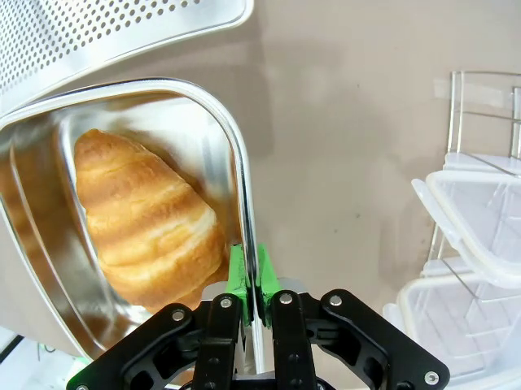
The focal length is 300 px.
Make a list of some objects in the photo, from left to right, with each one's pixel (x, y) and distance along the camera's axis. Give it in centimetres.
- clear plastic lid: [479, 342]; 33.1 cm
- metal wire rack: [480, 101]; 22.5 cm
- clear plastic lid: [483, 209]; 26.1 cm

